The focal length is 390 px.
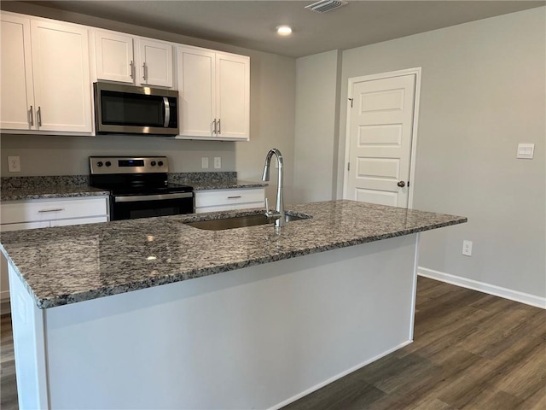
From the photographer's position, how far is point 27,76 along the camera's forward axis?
2.88 metres

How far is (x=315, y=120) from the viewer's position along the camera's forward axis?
480 centimetres

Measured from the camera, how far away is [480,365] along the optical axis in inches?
91.4

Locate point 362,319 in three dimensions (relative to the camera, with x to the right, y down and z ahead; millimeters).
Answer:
(498, 636, 2188)

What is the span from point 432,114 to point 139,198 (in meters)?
2.81

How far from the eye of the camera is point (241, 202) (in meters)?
3.96

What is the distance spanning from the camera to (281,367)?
1.86m

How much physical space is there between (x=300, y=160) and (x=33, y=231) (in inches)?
144

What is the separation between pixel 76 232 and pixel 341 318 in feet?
4.48

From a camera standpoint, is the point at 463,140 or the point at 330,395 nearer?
the point at 330,395

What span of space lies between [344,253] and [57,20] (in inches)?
119

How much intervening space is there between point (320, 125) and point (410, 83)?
1.19 meters

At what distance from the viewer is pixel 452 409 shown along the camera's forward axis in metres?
1.91

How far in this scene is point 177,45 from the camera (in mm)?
3570

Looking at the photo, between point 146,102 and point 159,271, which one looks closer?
point 159,271

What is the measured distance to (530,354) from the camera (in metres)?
2.46

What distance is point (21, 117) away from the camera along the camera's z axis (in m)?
2.90

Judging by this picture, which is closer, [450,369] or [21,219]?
[450,369]

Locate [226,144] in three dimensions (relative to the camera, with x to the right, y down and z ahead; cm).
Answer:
(-53, -68, 446)

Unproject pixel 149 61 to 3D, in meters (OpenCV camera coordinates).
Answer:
(-1.08, -1.25, 3.42)

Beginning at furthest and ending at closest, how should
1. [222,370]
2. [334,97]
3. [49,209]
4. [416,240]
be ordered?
[334,97] → [49,209] → [416,240] → [222,370]

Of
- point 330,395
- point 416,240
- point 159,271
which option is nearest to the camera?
point 159,271

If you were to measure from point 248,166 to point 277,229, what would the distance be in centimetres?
289
